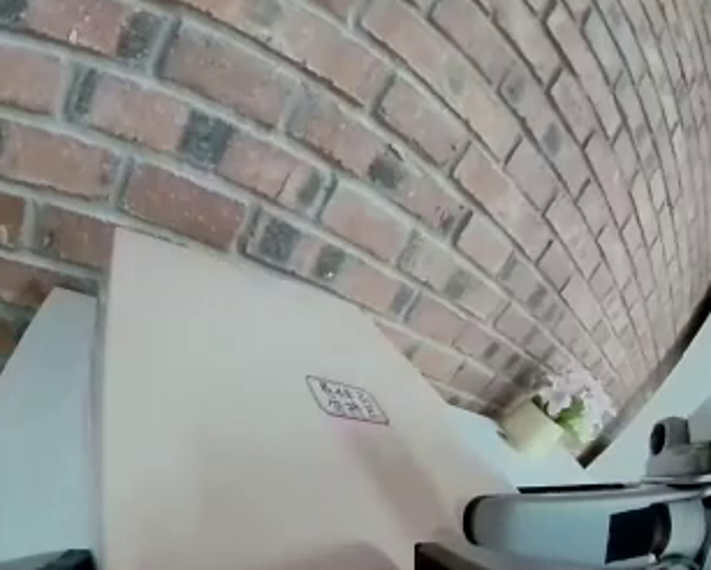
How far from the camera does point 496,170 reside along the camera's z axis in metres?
0.45

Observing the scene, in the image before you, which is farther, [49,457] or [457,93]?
[457,93]

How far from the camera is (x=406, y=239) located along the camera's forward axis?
1.387ft

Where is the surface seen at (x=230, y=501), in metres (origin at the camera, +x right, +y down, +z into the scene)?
(-0.033, 0.060, 0.080)

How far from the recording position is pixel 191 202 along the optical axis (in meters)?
0.29

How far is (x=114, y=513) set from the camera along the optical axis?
0.06 m

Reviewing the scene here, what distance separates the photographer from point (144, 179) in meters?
0.27

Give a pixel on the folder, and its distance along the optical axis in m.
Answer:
(246, 494), 0.085 m

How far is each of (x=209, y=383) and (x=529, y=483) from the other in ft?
1.95

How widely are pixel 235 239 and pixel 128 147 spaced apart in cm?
12.5

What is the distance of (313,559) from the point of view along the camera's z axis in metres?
0.08

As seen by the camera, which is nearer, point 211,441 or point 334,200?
point 211,441

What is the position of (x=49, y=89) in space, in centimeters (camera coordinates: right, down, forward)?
(-21.4, -17.1, 20.1)

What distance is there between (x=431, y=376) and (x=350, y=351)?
39.5 centimetres

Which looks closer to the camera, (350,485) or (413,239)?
(350,485)

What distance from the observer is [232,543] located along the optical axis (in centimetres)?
7.0

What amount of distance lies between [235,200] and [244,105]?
82 millimetres

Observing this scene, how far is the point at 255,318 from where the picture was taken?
0.16 meters
